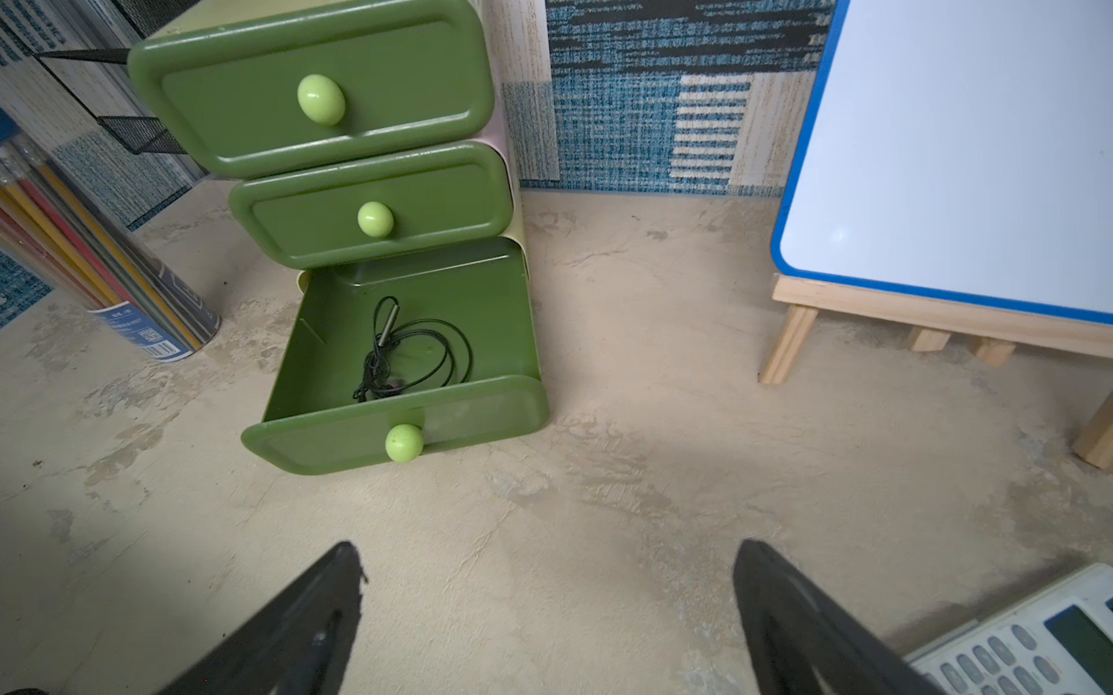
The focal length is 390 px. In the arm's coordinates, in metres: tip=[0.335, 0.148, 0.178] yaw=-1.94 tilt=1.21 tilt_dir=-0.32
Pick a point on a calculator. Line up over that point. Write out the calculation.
Calculator: at (1010, 650)
Going straight down, the gripper lands at: (584, 660)
Error right in the image ≈ 0.203 m
Error up in the image ≈ 0.001 m
Image right, in the arm's axes = (cos(yaw), sin(yaw)) = (cos(-1.94), sin(-1.94)) = (-0.361, -0.933)
Image up, in the arm's axes = (-sin(yaw), cos(yaw)) = (0.933, -0.361)
Move = error right × image right + error up × image up = 0.203 × (-0.361, -0.933) + 0.001 × (0.933, -0.361) = (-0.072, -0.190) m
Target = tip + move = (0.335, 0.148) + (-0.072, -0.190) = (0.263, -0.042) m
Distance to move = √((-0.072)² + (-0.190)²) = 0.203 m
Lined up before moving (within 0.02 m)? 0.203 ≥ 0.02, so no
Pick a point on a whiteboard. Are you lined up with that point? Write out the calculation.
Whiteboard: at (948, 191)
Going straight down, the gripper lands at: (584, 660)
Error right in the image ≈ 0.209 m
Error up in the image ≈ 0.172 m
Image right, in the arm's axes = (cos(yaw), sin(yaw)) = (cos(-1.94), sin(-1.94)) = (-0.361, -0.933)
Image up, in the arm's axes = (-sin(yaw), cos(yaw)) = (0.933, -0.361)
Move = error right × image right + error up × image up = 0.209 × (-0.361, -0.933) + 0.172 × (0.933, -0.361) = (0.085, -0.257) m
Target = tip + move = (0.335, 0.148) + (0.085, -0.257) = (0.420, -0.109) m
Distance to move = √(0.085² + (-0.257)²) = 0.271 m
Lined up (within 0.02 m)? 0.271 ≥ 0.02, so no
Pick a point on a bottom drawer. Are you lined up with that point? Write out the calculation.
Bottom drawer: at (319, 432)
Going straight down, the gripper lands at: (584, 660)
Error right in the image ≈ -0.166 m
Error up in the image ≈ 0.106 m
Image right, in the arm's axes = (cos(yaw), sin(yaw)) = (cos(-1.94), sin(-1.94)) = (-0.361, -0.933)
Image up, in the arm's axes = (-sin(yaw), cos(yaw)) = (0.933, -0.361)
Move = error right × image right + error up × image up = -0.166 × (-0.361, -0.933) + 0.106 × (0.933, -0.361) = (0.159, 0.117) m
Target = tip + move = (0.335, 0.148) + (0.159, 0.117) = (0.494, 0.265) m
Distance to move = √(0.159² + 0.117²) = 0.197 m
Lined up (within 0.02 m)? 0.197 ≥ 0.02, so no
